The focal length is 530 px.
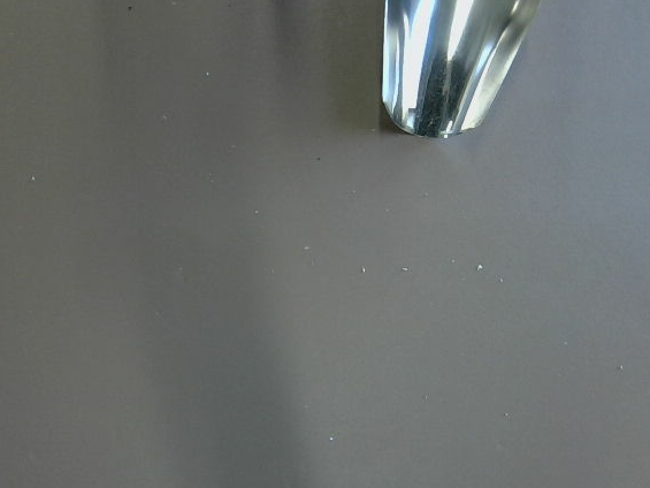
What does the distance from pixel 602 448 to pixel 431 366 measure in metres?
0.133

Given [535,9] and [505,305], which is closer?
[535,9]

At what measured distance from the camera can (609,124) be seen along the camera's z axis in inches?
14.48

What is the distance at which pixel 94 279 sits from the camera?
372mm

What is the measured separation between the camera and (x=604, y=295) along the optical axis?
0.374 metres

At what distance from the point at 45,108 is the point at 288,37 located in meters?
0.177

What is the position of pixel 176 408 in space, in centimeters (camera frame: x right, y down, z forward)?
(-10.5, 11.6, 37.7)

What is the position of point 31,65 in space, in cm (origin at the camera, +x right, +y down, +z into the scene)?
(-20.5, -12.5, 36.4)

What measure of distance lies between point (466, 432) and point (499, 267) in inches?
4.65

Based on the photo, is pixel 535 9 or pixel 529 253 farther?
pixel 529 253

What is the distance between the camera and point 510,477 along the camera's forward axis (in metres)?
0.381

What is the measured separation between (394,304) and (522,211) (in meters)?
0.110

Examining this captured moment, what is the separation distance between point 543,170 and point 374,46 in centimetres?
14.5

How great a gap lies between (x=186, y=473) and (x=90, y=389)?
9.1 cm

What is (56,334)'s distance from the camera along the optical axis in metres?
0.374

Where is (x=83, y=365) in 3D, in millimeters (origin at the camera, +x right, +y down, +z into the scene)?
(-172, 86, 375)

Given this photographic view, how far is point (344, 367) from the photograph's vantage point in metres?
0.376

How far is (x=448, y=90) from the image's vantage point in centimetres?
34.8

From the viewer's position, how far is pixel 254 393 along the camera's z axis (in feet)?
1.237

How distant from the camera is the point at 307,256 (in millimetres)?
372

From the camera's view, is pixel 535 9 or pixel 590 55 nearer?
pixel 535 9
